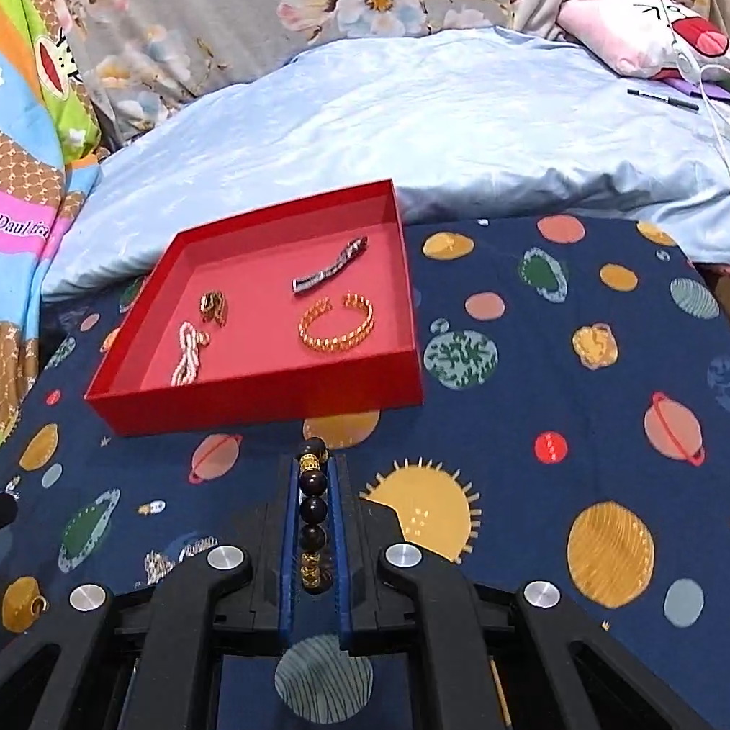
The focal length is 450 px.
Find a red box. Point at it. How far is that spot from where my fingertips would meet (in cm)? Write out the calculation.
Where the fingertips would meet: at (317, 484), depth ≈ 12.9 cm
Red box: at (261, 301), depth ≈ 40.8 cm
Ahead = object depth - fingertip depth = 40.8 - 12.9 = 27.9 cm
Right of the fingertips ≈ -5.0 cm
Down from the fingertips ≈ -9.2 cm
Total distance = sqrt(ahead^2 + right^2 + down^2) = sqrt(27.9^2 + (-5.0)^2 + (-9.2)^2) = 29.8 cm
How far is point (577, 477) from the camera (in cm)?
20.7
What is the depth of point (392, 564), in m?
0.076
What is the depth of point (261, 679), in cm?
18.3
